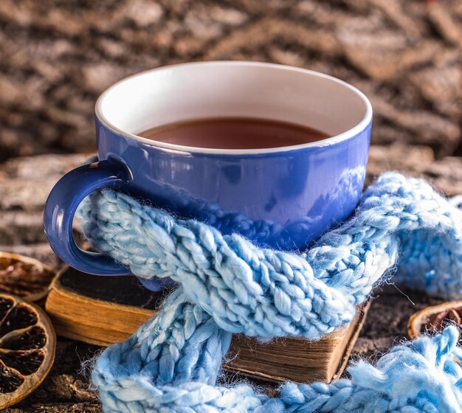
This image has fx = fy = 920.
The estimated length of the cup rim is 102 mm.
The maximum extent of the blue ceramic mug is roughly 117 mm.
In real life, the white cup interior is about 117 mm long.
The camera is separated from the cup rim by 321 mm.
